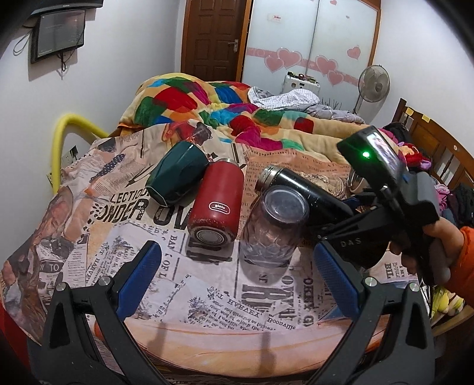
the red bottle, width
5.4 cm
Work out which of the red bottle and the colourful quilt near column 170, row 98 is closer to the camera.
The red bottle
So how far is the red bottle near column 213, row 224 from the colourful quilt near column 170, row 98?
60.6 cm
